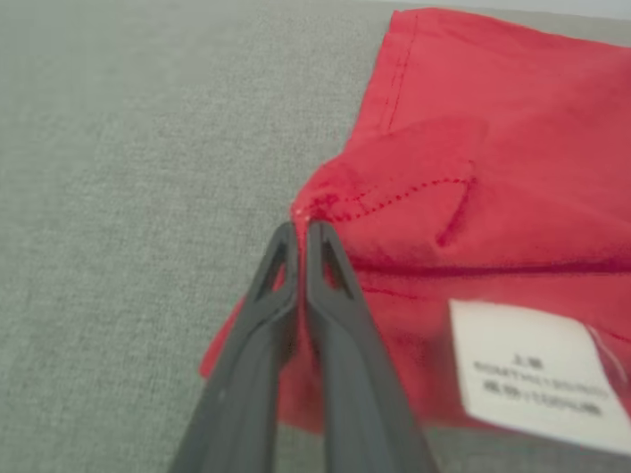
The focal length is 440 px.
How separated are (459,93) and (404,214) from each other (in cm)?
12.9

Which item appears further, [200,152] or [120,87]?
[120,87]

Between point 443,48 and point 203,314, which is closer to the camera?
point 203,314

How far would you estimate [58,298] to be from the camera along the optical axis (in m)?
0.151

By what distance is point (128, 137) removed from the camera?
0.667 feet

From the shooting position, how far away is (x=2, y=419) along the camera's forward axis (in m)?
0.128

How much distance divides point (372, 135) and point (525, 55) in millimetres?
132

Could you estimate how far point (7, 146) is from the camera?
19.8 centimetres

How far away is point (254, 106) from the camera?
8.74 inches

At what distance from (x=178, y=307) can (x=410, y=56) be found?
201 mm

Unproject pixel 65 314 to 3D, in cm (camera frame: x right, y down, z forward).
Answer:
(-8.8, 2.8, 14.8)

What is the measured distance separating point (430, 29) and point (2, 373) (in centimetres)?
29.4

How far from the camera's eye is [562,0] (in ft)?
1.648

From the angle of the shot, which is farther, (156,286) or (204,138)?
(204,138)

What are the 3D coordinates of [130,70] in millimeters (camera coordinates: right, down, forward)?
(-108, -97, 242)

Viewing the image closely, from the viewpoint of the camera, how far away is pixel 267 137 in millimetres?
205

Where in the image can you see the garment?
[526,178]

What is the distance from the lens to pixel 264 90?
0.758ft
